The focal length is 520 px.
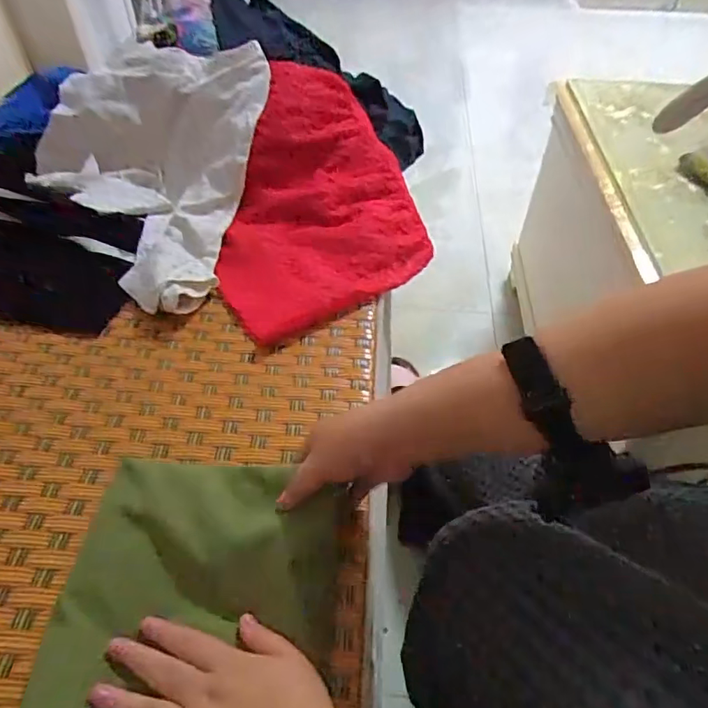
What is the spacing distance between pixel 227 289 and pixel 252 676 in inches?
16.67

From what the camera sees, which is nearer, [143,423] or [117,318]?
[143,423]

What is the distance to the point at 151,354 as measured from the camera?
581 mm

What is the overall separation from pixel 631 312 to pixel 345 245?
41.1cm

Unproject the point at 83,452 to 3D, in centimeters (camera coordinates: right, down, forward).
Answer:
(-25.8, 9.3, 49.6)

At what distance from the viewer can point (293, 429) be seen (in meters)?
0.51

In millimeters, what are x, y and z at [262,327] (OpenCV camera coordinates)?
(-107, -31, 608)

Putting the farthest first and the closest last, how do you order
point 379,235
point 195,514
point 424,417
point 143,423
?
point 379,235 > point 143,423 > point 195,514 > point 424,417

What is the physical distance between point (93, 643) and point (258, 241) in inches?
19.06

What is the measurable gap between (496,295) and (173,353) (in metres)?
0.93

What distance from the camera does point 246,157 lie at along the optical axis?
29.13 inches

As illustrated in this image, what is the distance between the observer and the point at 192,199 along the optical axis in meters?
0.73

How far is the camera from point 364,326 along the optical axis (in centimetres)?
61.3

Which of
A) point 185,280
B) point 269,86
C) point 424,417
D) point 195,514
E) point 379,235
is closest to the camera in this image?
point 424,417

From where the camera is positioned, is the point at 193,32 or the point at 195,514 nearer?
the point at 195,514

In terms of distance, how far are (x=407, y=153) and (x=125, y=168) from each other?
1.704 ft

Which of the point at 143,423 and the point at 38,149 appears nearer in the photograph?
the point at 143,423

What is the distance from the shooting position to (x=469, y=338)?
4.402ft

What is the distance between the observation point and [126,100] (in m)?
0.76

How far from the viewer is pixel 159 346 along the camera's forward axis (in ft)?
1.93

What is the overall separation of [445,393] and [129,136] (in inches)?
26.09

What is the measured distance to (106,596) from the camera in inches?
15.06

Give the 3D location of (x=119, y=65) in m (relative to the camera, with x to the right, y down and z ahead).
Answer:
(-0.342, -0.419, 0.758)
